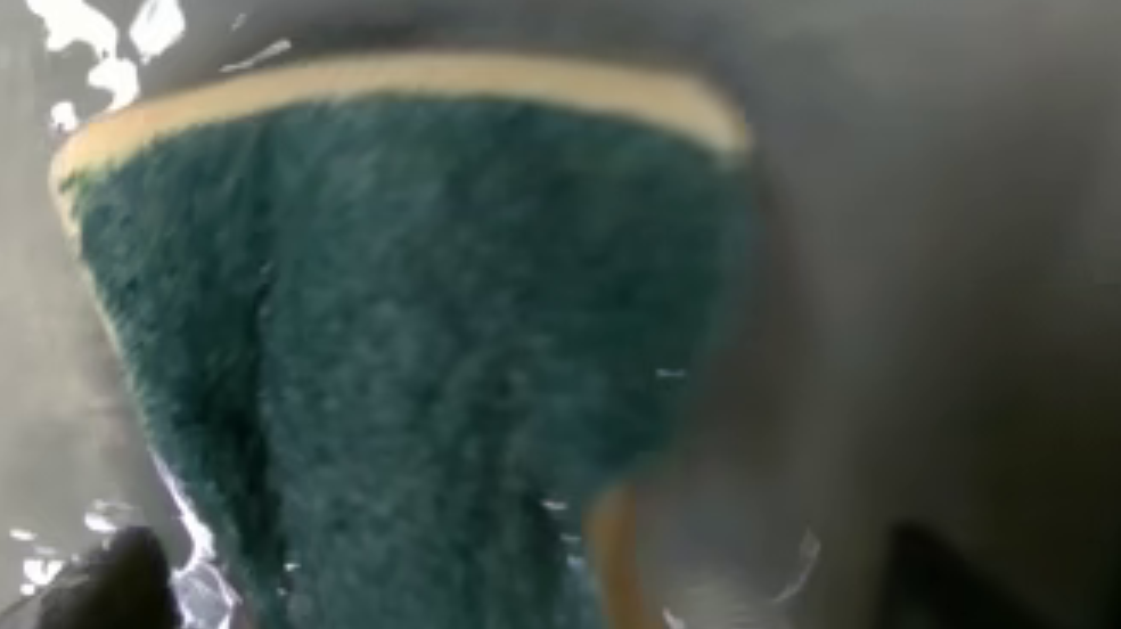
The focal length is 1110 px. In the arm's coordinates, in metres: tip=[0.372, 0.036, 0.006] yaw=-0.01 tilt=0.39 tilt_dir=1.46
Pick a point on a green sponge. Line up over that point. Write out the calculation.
Green sponge: pixel (425, 364)
Spot straight below the gripper: (517, 586)
Gap right in the picture ≈ -0.008 m
Gap up in the picture ≈ 0.020 m
Picture right, in the arm's axes = (cos(yaw), sin(yaw)) = (cos(-0.01), sin(-0.01)) = (1.000, -0.010)
Picture up, in the arm's axes = (-sin(yaw), cos(yaw)) = (0.010, 1.000)
Move = gap right × picture right + gap up × picture up = -0.008 × (1.000, -0.010) + 0.020 × (0.010, 1.000) = (-0.008, 0.020) m
Target = tip + move = (0.372, 0.036) + (-0.008, 0.020) = (0.364, 0.056) m
Distance to move = √((-0.008)² + 0.020²) = 0.022 m
Lined up before moving (within 0.02 m)? 0.022 ≥ 0.02, so no
